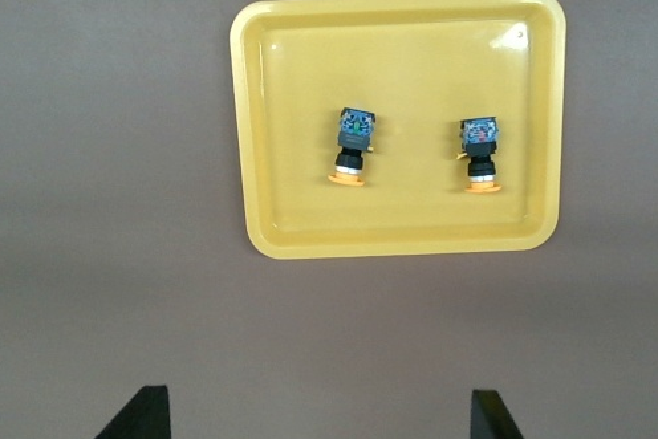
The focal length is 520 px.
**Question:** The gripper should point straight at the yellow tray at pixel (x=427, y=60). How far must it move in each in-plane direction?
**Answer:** 8.7 cm right, 17.7 cm up

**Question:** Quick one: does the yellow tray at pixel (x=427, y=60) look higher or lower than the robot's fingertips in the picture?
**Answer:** higher

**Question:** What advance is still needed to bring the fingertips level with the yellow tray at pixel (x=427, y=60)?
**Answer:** ~39.7 cm

